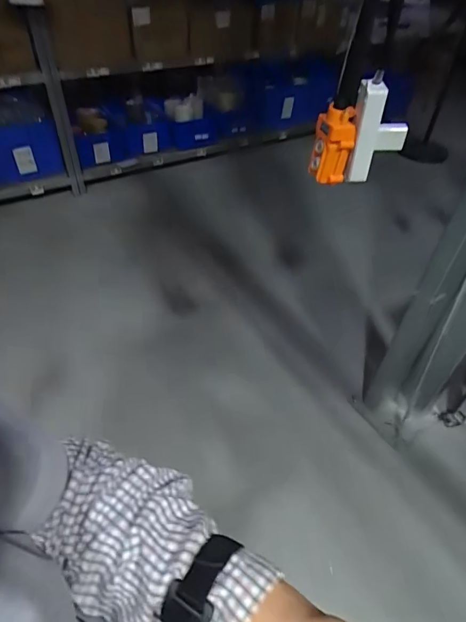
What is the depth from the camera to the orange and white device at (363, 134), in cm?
66.5
